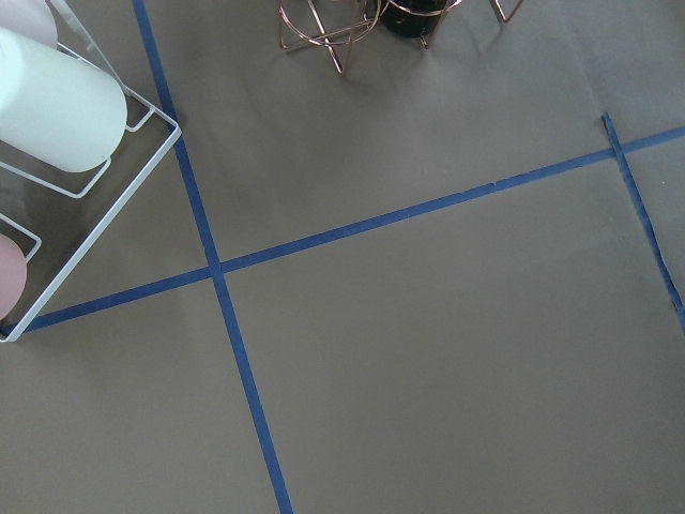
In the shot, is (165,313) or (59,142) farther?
(165,313)

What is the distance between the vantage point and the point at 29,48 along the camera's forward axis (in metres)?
0.29

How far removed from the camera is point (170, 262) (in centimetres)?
42.9

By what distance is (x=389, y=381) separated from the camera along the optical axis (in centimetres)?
43.6

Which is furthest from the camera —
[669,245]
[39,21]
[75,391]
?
[669,245]

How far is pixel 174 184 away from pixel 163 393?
179mm

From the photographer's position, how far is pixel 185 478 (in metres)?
0.41

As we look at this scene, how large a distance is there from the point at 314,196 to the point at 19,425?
0.31 meters

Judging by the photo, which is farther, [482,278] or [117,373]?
[482,278]

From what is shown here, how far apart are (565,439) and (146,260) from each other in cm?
40.2

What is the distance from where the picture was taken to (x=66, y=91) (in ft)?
1.00

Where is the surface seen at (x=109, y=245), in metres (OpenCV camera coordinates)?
(-0.199, -0.012, 0.425)

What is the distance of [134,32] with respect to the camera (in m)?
0.45

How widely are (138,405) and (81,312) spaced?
3.59 inches

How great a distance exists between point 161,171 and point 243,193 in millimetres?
74

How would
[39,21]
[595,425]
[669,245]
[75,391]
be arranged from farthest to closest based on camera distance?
[669,245] > [595,425] > [75,391] > [39,21]

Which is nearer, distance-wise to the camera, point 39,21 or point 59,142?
point 59,142

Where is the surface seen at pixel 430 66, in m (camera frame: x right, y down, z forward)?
(0.085, -0.186, 0.480)

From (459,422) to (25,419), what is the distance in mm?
361

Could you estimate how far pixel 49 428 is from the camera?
401 mm

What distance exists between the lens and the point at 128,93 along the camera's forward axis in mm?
439

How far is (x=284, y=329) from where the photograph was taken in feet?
1.42

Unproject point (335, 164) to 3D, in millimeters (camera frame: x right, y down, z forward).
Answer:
(-7, -88, 457)
